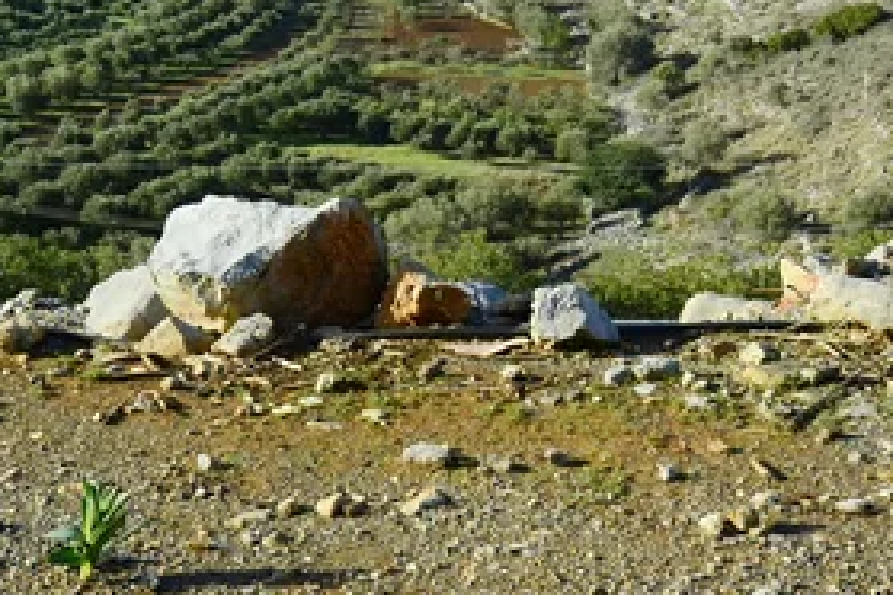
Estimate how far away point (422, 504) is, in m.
7.05
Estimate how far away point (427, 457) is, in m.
7.50
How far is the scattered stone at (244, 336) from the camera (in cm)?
884.4
